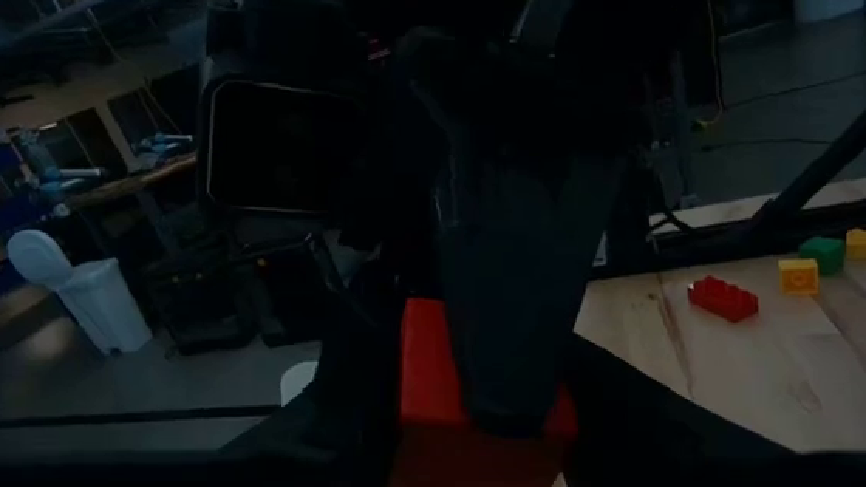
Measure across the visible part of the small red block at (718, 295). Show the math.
Real span ≈ 6.8 cm
Edges: (693, 284), (754, 313)
Span in the image = √((754 - 693)² + (313 - 284)²) = 68 px
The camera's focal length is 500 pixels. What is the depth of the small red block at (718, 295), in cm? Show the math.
Distance = focal length · real span / span in the image = 500 · 6.8 / 68 = 50.0 cm
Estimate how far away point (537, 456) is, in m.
0.09
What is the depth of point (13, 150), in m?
3.80
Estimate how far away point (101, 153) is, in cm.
408.1
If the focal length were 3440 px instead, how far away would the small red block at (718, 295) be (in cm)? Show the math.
Distance = focal length · real span / span in the image = 3440 · 6.8 / 68 = 344.0 cm
